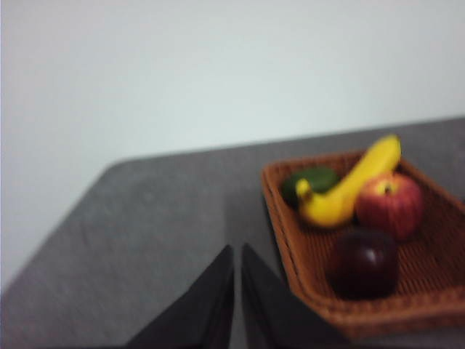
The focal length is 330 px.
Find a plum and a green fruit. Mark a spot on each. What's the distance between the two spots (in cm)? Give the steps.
Plum: at (362, 262), depth: about 28.3 cm
Green fruit: at (321, 177), depth: about 44.1 cm
Gap across the image: about 7.2 cm
Depth gap = 44.1 - 28.3 = 15.8 cm
Straight-line distance = sqrt(gap across the image^2 + depth gap^2) = sqrt(7.2^2 + 15.8^2) = 17.4 cm
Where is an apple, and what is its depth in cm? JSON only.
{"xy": [389, 204], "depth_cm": 34.2}
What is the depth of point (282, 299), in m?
0.083
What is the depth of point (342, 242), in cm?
30.3
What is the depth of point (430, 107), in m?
0.752
